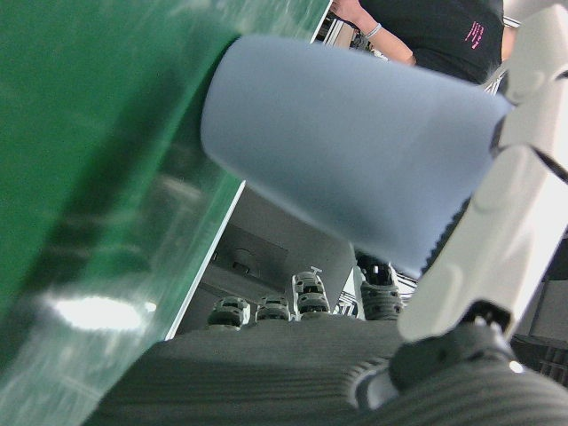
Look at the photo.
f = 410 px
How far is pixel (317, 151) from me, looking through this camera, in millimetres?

approximately 112mm

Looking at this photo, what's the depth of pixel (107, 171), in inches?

approximately 3.5in

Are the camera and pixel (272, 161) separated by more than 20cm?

no

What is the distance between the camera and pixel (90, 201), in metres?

approximately 0.088m

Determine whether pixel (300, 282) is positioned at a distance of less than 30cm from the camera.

yes

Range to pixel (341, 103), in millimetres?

approximately 109mm

